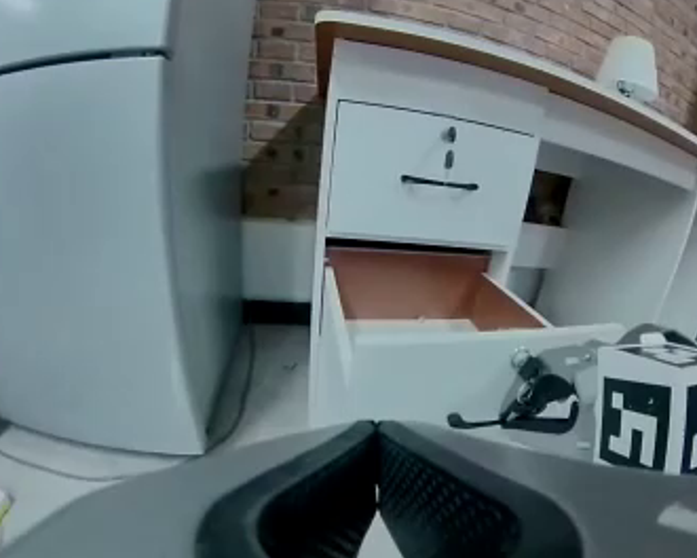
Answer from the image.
Question: Where in the image do you see any drawer, and how far from the camera (in m)? Write 'null' for anything that's not in the picture.
Answer: (x=427, y=292), 0.54m

Question: Quick one: depth of the spot at pixel (x=491, y=201)? Roughly is fine. Tell me briefly.
Answer: I'd estimate 0.45m.

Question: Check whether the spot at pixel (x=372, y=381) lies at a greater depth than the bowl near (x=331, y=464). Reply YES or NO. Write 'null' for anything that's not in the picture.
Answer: null

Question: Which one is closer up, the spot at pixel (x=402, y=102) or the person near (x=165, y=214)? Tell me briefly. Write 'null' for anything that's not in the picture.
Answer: null

